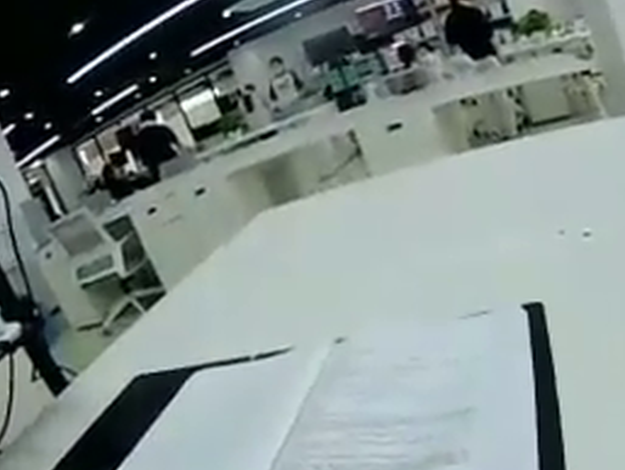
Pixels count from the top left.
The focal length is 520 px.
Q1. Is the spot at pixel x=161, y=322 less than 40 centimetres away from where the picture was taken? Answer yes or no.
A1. No

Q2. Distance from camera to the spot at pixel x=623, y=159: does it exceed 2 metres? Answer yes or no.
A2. No

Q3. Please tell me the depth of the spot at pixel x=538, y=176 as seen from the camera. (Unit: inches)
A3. 30.5 inches

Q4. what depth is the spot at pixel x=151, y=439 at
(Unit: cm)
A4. 45.5 centimetres

